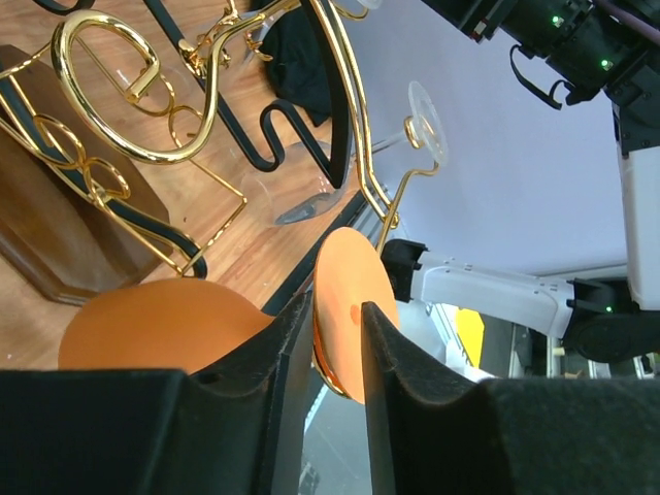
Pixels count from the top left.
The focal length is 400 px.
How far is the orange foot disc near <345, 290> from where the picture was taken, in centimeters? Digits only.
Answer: 16.2
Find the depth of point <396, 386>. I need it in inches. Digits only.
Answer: 2.6
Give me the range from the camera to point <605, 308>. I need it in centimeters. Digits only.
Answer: 45.0
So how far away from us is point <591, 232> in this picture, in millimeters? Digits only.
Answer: 737
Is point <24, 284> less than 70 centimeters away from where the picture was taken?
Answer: yep
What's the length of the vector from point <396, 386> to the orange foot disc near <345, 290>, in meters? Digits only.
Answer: 0.095
